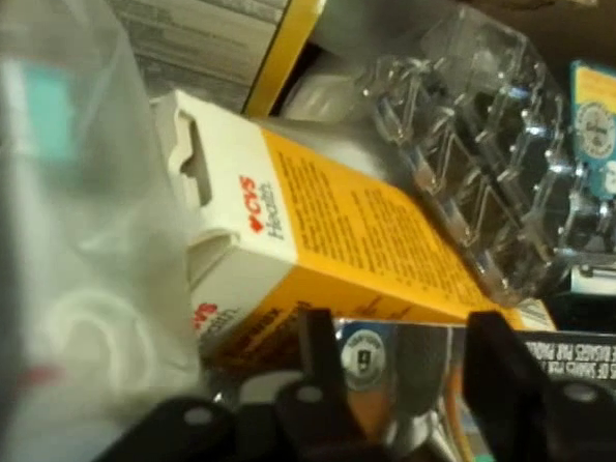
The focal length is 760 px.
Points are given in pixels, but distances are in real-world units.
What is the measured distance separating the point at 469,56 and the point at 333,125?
0.04 m

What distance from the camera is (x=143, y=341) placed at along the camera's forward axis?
0.12 meters

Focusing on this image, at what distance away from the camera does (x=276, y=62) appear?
0.19m

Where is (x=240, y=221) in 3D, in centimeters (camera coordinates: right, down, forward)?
(-1.5, -0.2, 16.2)

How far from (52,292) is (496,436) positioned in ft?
0.29

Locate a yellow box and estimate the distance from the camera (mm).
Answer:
[203, 3], 179 mm

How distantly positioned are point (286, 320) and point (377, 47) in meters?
0.10

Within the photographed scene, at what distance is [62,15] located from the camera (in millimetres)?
132

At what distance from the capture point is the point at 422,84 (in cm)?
23.1

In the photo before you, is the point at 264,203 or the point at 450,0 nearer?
the point at 264,203

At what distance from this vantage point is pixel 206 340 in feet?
0.59

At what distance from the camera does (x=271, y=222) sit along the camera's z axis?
0.17 m

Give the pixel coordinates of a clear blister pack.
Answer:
(484, 147)

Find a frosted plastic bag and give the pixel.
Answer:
[58, 251]

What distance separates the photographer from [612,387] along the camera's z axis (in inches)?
9.42

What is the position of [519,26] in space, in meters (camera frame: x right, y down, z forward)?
(0.072, -0.070, 0.268)

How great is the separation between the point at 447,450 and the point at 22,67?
0.13 metres

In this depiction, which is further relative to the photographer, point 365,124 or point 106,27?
point 365,124

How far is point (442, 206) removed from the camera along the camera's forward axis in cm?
22.5
